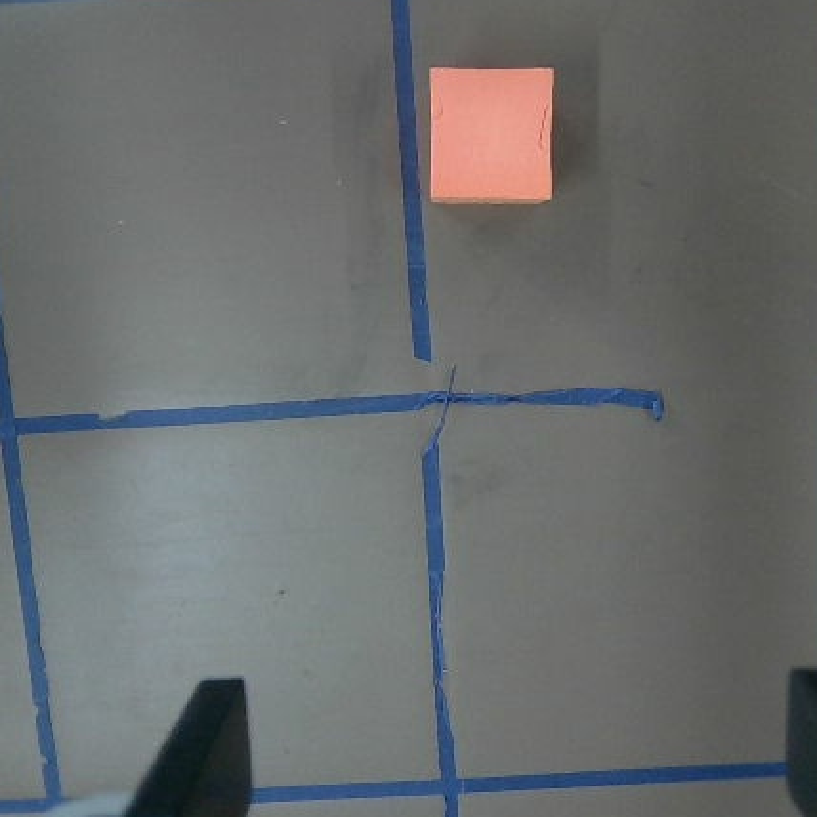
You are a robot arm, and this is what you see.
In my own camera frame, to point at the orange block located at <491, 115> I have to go up.
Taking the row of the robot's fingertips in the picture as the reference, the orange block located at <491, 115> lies above it.
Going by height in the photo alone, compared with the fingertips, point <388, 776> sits lower.
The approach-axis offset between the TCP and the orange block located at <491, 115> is 286 mm.
